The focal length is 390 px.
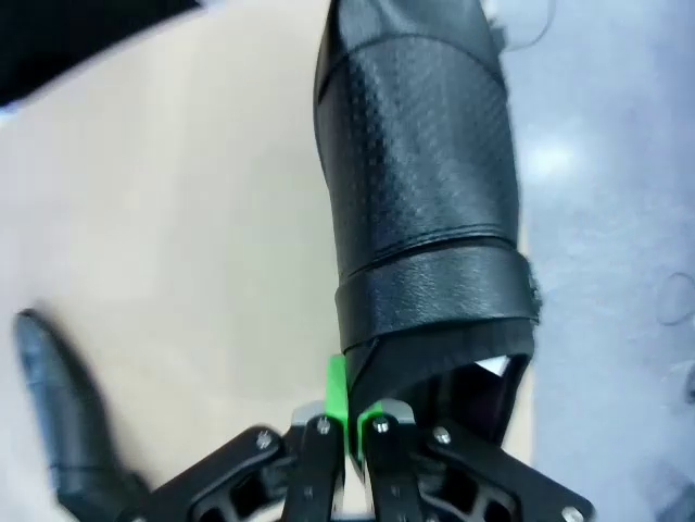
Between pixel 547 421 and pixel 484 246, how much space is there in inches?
61.23

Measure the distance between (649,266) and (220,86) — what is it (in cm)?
153.7

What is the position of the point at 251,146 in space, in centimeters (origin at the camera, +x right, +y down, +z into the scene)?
(-6.4, -8.3, 25.1)

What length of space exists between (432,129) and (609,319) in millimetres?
1470

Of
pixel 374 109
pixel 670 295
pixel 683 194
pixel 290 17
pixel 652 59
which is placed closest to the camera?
pixel 374 109

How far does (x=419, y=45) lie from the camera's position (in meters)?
0.118

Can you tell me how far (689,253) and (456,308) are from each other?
1697 millimetres

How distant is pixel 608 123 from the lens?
1052 millimetres

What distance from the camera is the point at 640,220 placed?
113.0cm

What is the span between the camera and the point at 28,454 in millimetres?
350

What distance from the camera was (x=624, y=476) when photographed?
57.20 inches

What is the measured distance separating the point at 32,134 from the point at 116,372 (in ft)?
0.735

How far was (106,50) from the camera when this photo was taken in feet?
0.769

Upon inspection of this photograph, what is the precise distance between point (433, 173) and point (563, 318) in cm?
133.8

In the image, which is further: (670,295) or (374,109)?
(670,295)

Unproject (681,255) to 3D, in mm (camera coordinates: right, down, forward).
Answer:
(1316, -59, 1153)

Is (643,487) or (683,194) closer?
(683,194)

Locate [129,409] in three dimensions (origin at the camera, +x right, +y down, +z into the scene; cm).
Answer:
(-20.4, 13.0, 31.6)

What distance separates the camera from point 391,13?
4.71 inches

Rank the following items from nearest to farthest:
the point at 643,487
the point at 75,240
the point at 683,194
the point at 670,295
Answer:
the point at 75,240, the point at 683,194, the point at 670,295, the point at 643,487

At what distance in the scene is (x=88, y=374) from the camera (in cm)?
30.1

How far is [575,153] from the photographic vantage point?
42.79 inches

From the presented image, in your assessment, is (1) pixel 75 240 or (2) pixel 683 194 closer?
(1) pixel 75 240
